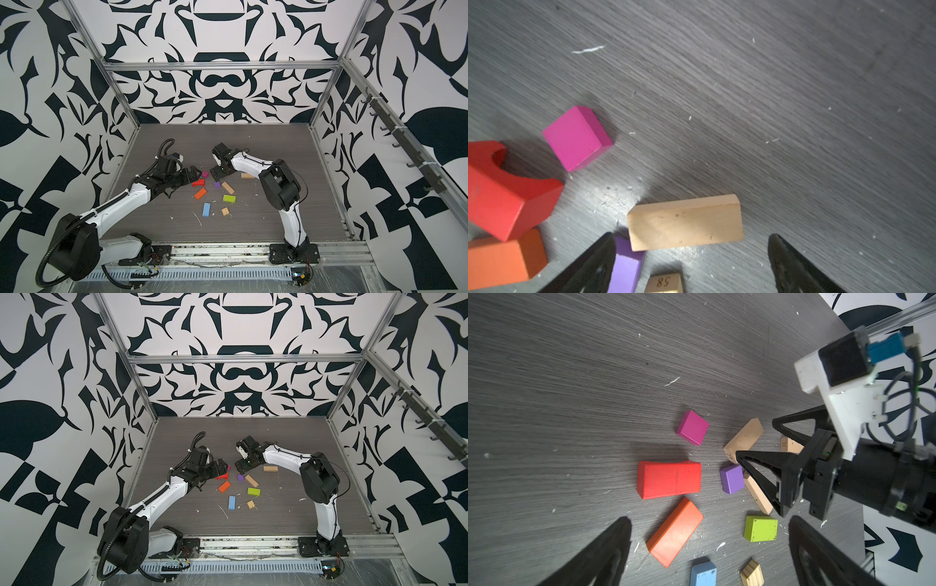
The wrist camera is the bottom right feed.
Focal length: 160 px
Prompt: Jaw opening for the orange block seen at 674,532? Report lengths in metres.
Response: 0.032 meters.

Prompt: Range to the orange block seen at 674,532? Report lengths in metres.
Response: 0.174 meters.

